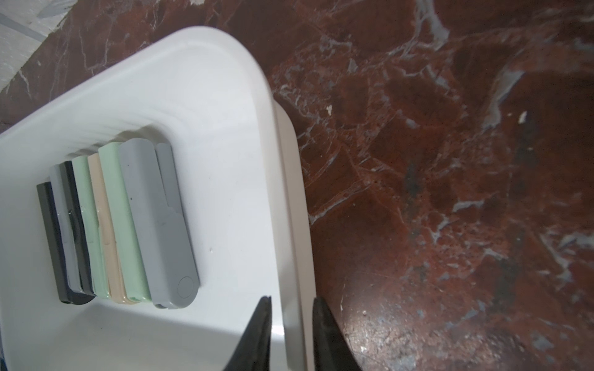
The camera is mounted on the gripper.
### Estimate depth: the spot at pixel [217, 219]. Use centimeters. Tell me briefly.
It's roughly 18.7 centimetres from the lens.

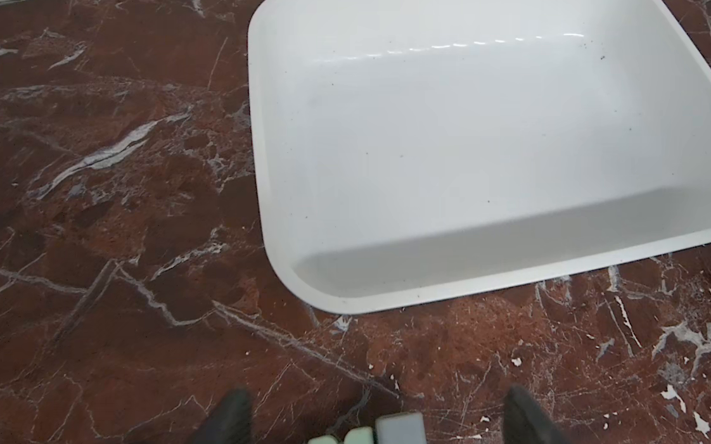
### Estimate depth: the spot at pixel [360, 178]. Use centimeters. Tell me briefly.
It's roughly 34.7 centimetres from the lens.

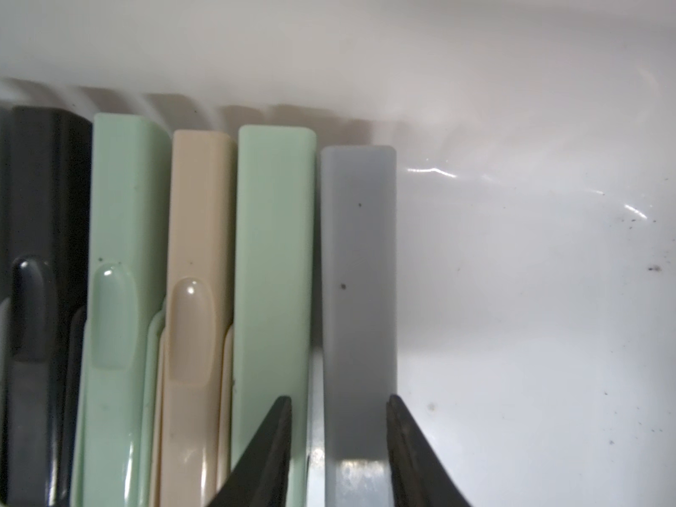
### Estimate depth: the spot at pixel [363, 305]. Use centimeters. Tell me briefly.
It's roughly 9.8 centimetres from the lens.

